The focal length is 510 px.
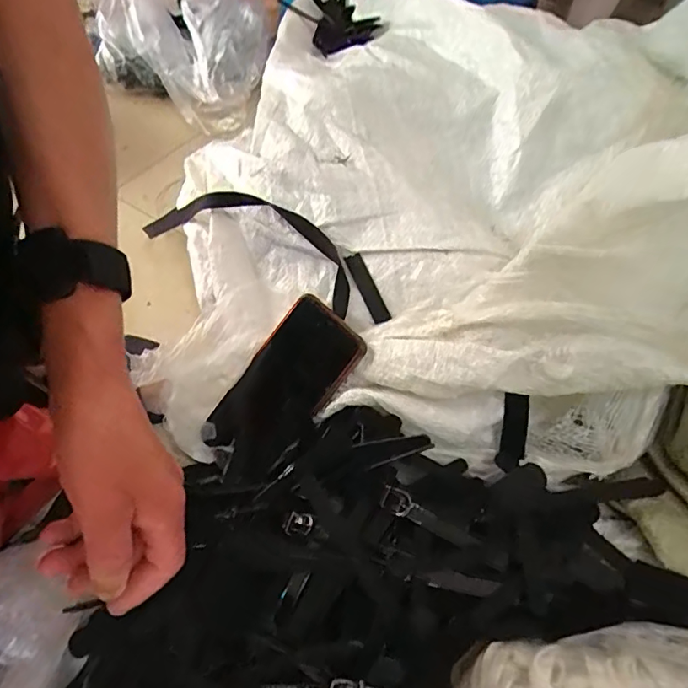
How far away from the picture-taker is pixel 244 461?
0.42m

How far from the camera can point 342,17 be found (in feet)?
2.22

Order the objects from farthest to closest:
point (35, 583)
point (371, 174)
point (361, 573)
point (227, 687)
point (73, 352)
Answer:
point (371, 174) > point (35, 583) > point (361, 573) > point (227, 687) > point (73, 352)

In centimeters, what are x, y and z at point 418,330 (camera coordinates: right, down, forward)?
(5.7, -1.0, 39.2)

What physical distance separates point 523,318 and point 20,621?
0.39 meters

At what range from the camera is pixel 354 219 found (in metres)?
0.44

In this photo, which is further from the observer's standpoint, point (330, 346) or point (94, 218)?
point (330, 346)

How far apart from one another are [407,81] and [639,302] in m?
0.33

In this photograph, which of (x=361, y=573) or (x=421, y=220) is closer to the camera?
(x=361, y=573)

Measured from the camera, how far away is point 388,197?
1.466 ft

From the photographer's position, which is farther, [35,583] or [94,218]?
[35,583]

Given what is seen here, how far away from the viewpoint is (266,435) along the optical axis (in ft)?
1.39

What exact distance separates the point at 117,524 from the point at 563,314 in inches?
10.90

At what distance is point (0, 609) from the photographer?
1.124ft

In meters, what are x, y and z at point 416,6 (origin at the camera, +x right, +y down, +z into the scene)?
(0.088, -0.413, 0.625)

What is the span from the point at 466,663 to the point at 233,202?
402 millimetres

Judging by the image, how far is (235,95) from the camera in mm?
749

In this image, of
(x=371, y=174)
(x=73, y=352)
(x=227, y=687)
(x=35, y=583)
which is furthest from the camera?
(x=371, y=174)

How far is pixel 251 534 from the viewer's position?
342 millimetres

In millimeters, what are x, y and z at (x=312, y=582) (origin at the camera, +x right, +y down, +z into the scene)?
(-20, 150, 322)

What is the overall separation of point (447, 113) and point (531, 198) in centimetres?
11.9

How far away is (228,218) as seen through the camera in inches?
18.47

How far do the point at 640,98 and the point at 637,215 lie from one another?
23.5 cm
